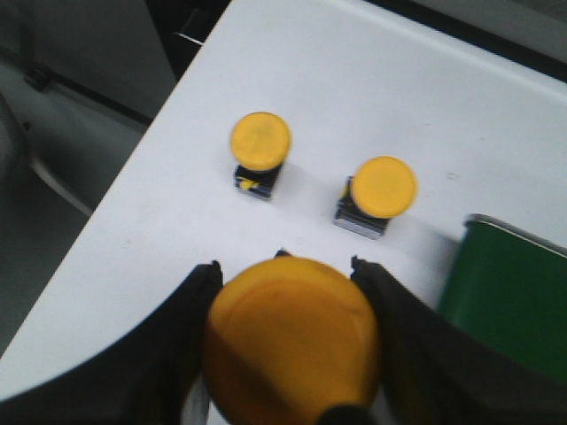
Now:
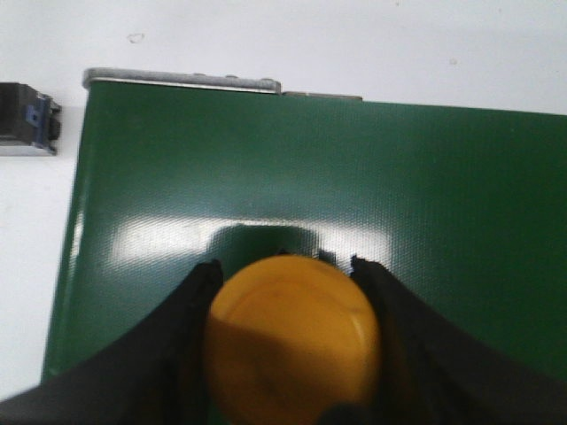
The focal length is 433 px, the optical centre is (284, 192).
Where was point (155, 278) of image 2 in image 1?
hidden
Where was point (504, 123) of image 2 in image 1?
out of view
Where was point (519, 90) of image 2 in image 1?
out of view
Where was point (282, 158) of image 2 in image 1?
out of view
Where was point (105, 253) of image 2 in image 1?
hidden
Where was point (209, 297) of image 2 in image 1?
on the gripper
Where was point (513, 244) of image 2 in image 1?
out of view
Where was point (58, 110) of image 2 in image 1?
hidden
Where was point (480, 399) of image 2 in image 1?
on the gripper
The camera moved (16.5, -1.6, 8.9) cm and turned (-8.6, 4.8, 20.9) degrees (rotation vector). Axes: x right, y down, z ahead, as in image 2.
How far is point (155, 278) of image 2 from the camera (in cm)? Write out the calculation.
In image 1: hidden, so can't triangulate
Depth ≈ 16.3 cm
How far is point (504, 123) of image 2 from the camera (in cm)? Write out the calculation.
In image 1: out of view, so can't triangulate
Depth ≈ 17.2 cm
